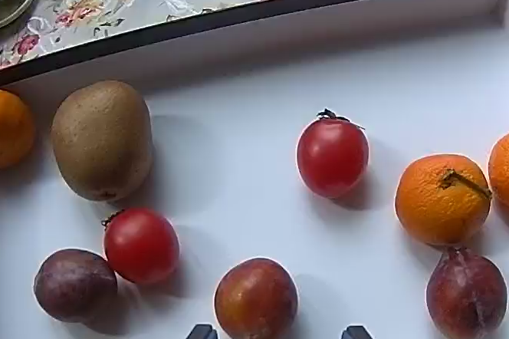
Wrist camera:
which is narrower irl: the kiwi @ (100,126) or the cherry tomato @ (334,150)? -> the cherry tomato
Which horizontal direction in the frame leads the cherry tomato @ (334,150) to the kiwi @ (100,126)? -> left
